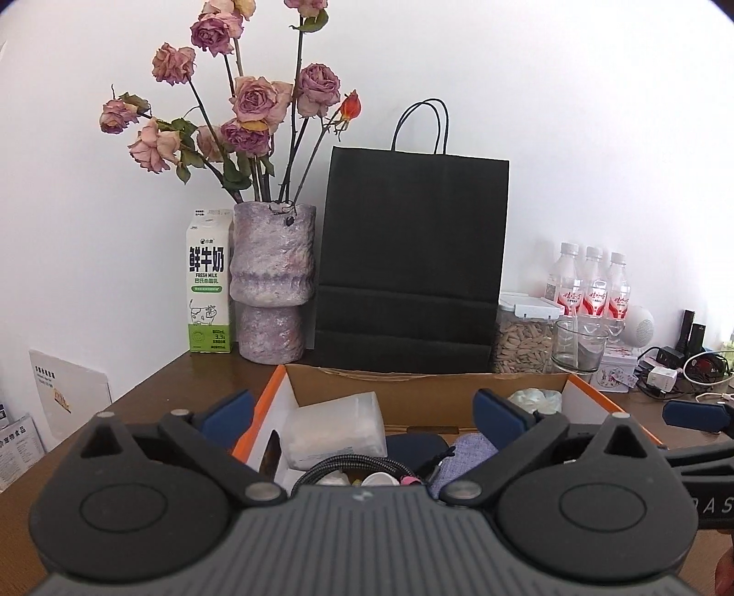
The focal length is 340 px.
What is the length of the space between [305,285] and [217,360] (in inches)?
7.35

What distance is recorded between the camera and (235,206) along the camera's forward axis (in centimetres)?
47.0

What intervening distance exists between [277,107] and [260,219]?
0.157 metres

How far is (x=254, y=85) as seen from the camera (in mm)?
325

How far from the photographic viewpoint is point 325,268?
0.477 meters

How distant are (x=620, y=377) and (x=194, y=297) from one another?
71.1 cm

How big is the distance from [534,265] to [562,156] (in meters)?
0.219

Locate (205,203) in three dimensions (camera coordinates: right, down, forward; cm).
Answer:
(-29.7, -19.4, 57.5)

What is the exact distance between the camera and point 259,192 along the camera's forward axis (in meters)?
0.452

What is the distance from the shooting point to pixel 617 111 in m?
0.478

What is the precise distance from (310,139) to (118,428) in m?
0.558

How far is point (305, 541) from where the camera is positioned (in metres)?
0.046

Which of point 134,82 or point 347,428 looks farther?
point 134,82

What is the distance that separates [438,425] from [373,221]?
10.98 inches

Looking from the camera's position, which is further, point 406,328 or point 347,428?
point 406,328

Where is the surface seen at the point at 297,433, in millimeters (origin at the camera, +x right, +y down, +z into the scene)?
(-56, 107, 272)

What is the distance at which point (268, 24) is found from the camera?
0.487 metres

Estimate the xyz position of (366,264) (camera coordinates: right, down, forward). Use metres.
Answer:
(0.004, -0.058, 0.472)

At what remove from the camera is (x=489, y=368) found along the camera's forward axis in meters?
0.502

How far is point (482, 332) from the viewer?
0.468m

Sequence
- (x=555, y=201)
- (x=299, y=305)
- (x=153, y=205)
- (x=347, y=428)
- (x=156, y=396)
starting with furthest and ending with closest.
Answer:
(x=153, y=205), (x=555, y=201), (x=299, y=305), (x=156, y=396), (x=347, y=428)

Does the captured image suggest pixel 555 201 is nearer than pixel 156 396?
No

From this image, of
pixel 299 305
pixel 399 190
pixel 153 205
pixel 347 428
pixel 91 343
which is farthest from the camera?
pixel 91 343
